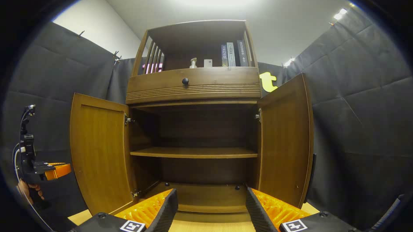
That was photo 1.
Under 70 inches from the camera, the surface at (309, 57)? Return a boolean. True
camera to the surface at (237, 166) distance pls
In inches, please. Roughly 35.3 inches from the viewpoint.
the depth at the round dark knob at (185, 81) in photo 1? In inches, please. Estimated at 20.7 inches.
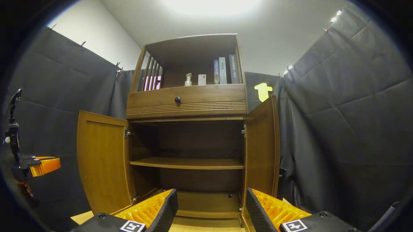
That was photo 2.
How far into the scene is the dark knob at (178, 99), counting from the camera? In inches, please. Maybe 23.2 inches.
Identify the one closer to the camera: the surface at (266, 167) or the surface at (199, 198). It's the surface at (266, 167).
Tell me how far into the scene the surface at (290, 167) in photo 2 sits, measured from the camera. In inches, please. I'd say 42.0 inches.
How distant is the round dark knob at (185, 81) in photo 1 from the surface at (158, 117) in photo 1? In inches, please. Straight line: 18.7 inches.
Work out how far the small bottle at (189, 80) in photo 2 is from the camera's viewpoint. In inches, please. Its depth is about 34.7 inches.
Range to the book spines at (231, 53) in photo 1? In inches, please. 28.0 inches from the camera.
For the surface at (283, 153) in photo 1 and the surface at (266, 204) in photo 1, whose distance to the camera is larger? The surface at (283, 153) in photo 1, by depth.
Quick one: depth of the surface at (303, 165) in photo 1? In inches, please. The camera is 8.6 inches from the surface at (303, 165) in photo 1.
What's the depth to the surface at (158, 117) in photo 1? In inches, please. Looks like 35.8 inches.
